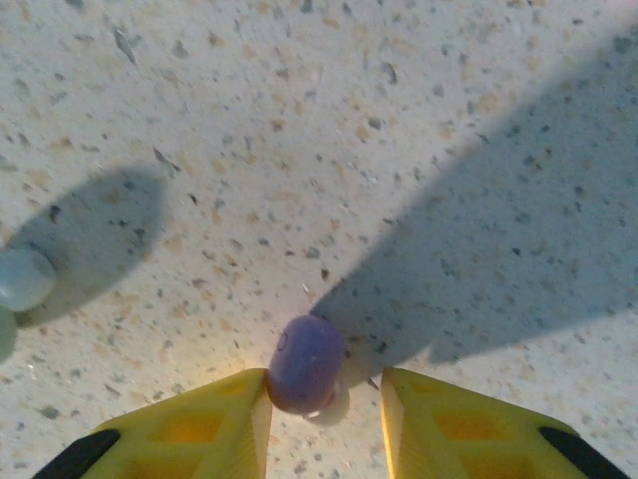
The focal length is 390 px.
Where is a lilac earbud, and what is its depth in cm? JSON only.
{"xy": [306, 362], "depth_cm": 8.4}
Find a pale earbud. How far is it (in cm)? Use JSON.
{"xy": [20, 280], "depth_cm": 7.7}
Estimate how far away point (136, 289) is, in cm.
8.7
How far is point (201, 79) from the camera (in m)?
0.08
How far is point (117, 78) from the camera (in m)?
0.08
